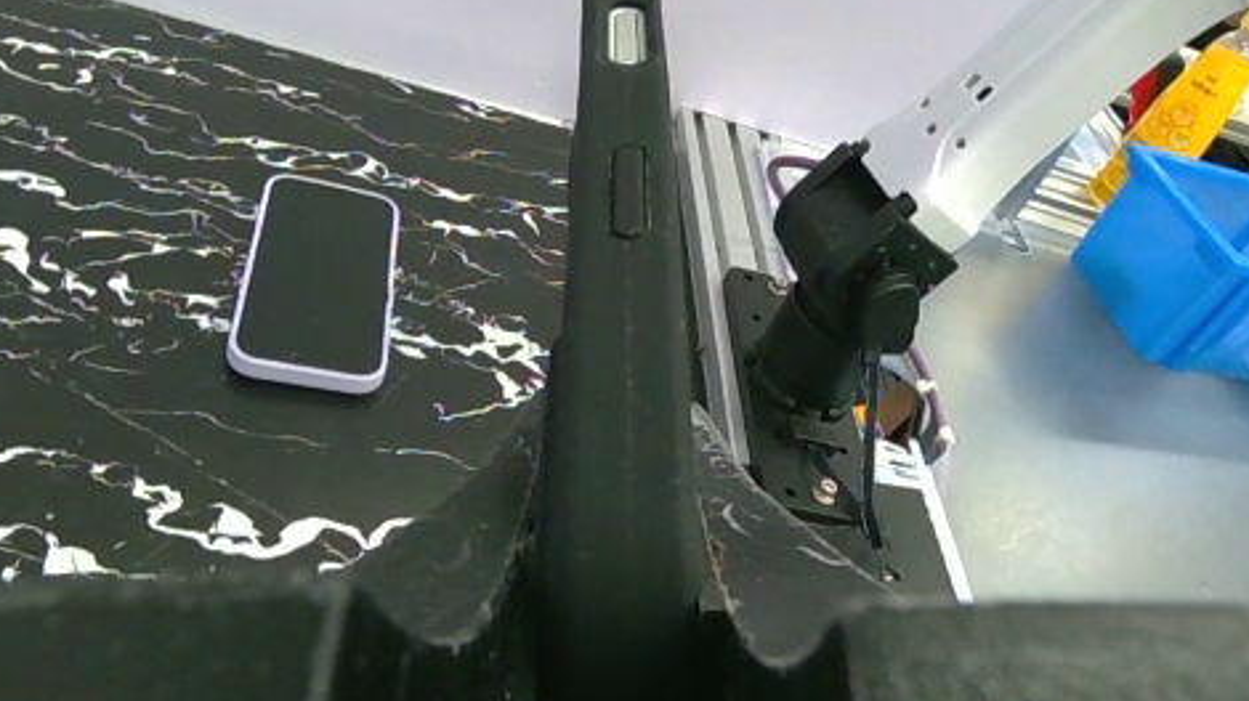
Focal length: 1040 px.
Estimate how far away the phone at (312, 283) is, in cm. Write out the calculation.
True span ~ 7.5 cm
Opposite edges: (245, 271), (391, 297)
Span in the image = sqrt((391 - 245)**2 + (297 - 271)**2) = 148 px
Depth = focal length * true span / span in the image = 1040 * 7.5 / 148 = 52.7 cm
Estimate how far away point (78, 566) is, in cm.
39.5
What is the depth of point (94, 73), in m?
0.626
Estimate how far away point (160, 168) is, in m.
0.581
